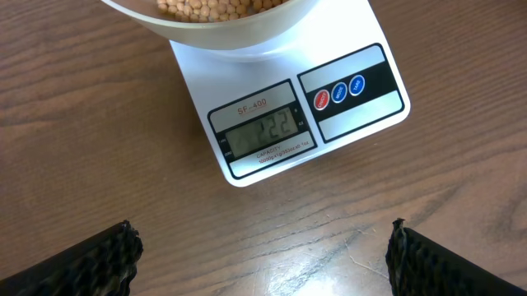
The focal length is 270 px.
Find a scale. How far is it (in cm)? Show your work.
Pixel: (297, 94)
Edge pixels: (199, 117), (387, 44)
Size in pixels = sqrt((387 - 199)^2 + (117 - 44)^2) = 202 px
Real size ≈ 15.0 cm
Distance = focal length * real size / size in pixels = 270 * 15.0 / 202 = 20.0 cm
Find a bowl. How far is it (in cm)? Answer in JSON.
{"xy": [235, 34], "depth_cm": 13.0}
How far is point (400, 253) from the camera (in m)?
0.09
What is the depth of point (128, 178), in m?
0.22
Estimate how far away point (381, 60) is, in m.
0.20
